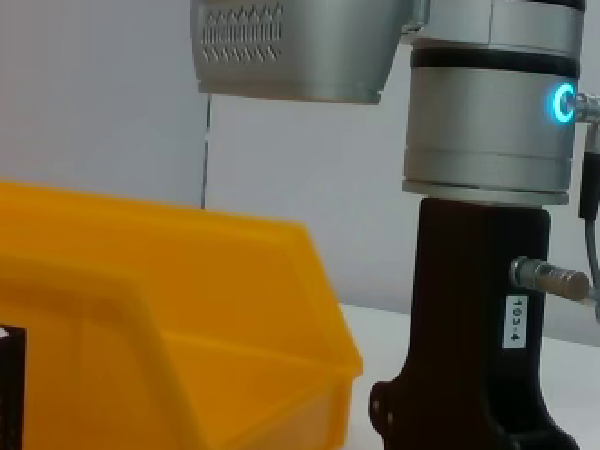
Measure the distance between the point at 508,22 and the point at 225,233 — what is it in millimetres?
210

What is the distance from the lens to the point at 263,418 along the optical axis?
1.402 ft

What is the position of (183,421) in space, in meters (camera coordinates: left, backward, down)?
(0.040, -0.389, 0.067)

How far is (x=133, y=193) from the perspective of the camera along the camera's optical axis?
2.770 ft

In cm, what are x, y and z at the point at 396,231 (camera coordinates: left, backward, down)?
(-7.8, -89.1, 0.5)

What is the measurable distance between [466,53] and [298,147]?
557 millimetres

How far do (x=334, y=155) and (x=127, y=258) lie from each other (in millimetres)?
381

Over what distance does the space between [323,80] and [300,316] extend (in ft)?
0.687

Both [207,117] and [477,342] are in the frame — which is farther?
[207,117]

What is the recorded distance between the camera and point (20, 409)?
1.150 ft

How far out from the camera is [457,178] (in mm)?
357

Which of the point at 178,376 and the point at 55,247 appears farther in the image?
the point at 55,247

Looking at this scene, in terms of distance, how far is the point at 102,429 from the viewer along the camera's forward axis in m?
0.406

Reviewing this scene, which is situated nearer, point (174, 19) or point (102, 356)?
point (102, 356)

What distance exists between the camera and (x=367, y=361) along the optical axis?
729 mm

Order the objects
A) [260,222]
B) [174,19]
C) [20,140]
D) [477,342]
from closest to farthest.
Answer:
1. [477,342]
2. [260,222]
3. [20,140]
4. [174,19]

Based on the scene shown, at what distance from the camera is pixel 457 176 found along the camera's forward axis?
357mm

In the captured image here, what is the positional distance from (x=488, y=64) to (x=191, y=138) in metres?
0.579

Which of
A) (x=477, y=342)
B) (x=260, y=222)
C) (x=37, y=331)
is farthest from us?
(x=260, y=222)

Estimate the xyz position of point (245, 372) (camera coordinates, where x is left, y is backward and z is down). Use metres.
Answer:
(0.025, -0.516, 0.068)

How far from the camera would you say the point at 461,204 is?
1.187 ft

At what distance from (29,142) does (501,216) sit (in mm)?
436

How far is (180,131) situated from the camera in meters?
0.894
